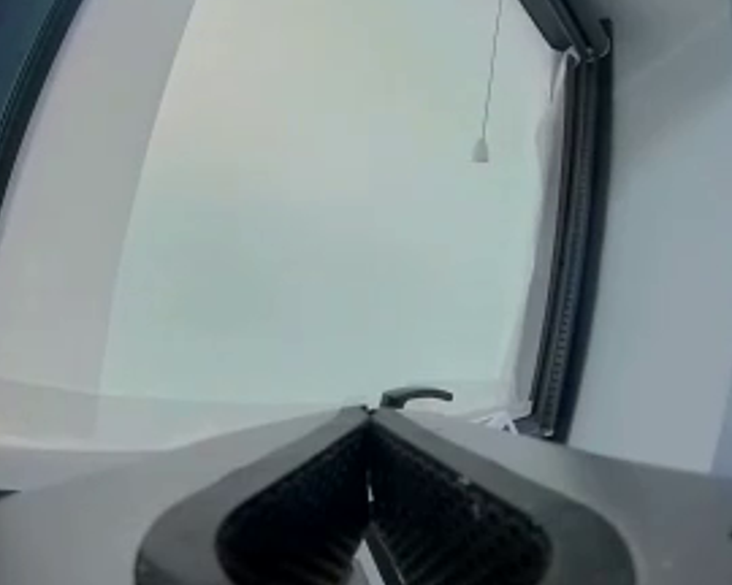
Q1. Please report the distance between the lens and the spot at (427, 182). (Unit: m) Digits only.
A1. 0.480

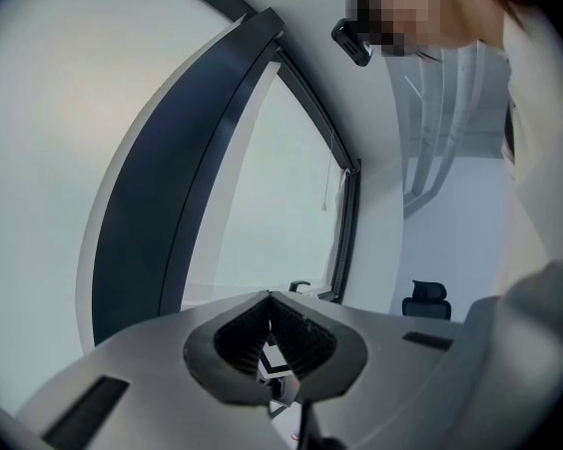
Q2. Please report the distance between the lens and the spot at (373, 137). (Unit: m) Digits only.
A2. 0.696

